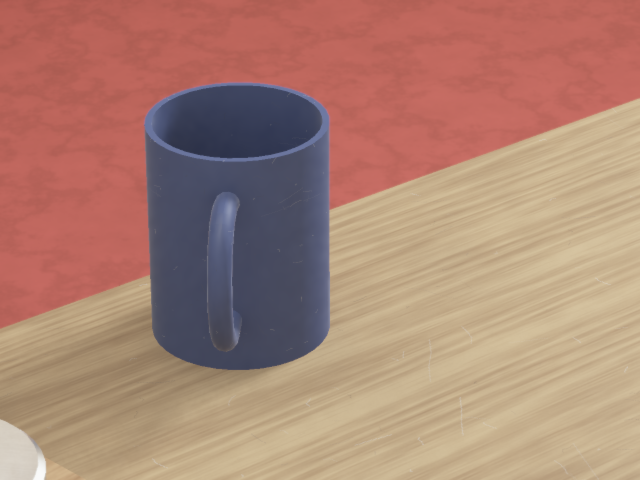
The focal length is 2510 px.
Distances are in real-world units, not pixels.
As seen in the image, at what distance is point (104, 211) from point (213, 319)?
186.6 centimetres

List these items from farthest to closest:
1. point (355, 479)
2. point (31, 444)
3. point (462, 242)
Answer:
1. point (462, 242)
2. point (355, 479)
3. point (31, 444)

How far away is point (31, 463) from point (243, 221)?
291mm

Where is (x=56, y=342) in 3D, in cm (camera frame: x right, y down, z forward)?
(-11.2, 4.4, 106.7)

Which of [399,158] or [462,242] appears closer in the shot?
[462,242]

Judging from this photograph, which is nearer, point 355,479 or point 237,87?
point 355,479

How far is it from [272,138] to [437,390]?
0.435ft

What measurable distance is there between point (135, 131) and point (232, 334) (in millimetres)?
2045

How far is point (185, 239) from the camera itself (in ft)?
3.363

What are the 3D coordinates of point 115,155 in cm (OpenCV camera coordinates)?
(-24.2, -10.0, 297.6)

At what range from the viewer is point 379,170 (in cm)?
293.9

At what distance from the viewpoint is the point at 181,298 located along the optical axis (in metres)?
1.040

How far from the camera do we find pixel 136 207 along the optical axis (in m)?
2.857

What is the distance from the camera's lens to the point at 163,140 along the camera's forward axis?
41.59 inches

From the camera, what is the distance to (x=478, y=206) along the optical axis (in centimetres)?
117.8

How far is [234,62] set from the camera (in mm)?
3214

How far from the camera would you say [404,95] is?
3124mm
